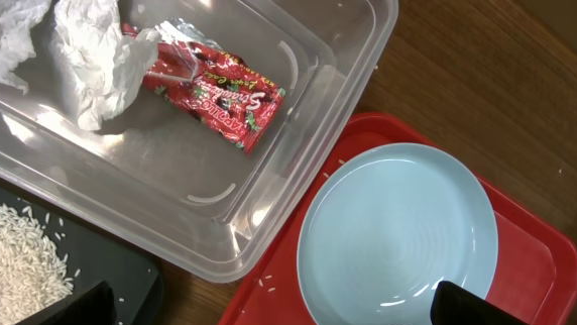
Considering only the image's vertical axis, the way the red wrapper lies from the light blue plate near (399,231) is up.
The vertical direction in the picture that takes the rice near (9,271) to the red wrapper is up.
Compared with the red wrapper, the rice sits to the left in the photo.
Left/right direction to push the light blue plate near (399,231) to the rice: left.
